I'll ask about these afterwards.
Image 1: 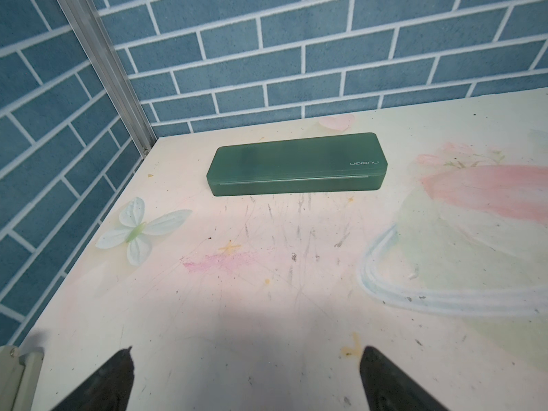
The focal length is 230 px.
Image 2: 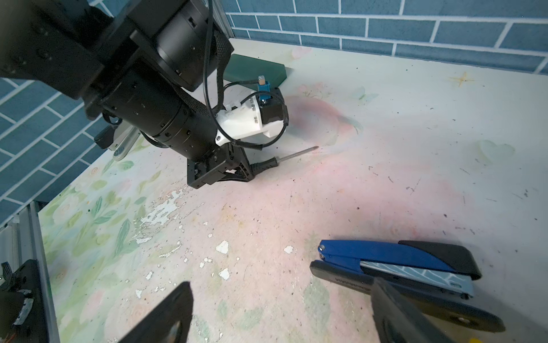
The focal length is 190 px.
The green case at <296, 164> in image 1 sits 10.8 inches from the camera.
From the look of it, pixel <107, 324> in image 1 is 7.3 inches from the camera.
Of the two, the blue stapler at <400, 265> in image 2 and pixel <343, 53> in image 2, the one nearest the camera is the blue stapler at <400, 265> in image 2.
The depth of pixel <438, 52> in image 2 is 14.4 inches.
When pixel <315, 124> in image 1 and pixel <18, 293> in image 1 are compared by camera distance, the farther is pixel <315, 124> in image 1.
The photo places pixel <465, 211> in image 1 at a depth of 9.2 inches.
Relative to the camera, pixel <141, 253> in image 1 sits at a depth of 9.4 inches.
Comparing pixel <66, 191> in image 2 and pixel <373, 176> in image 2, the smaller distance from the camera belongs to pixel <373, 176> in image 2.
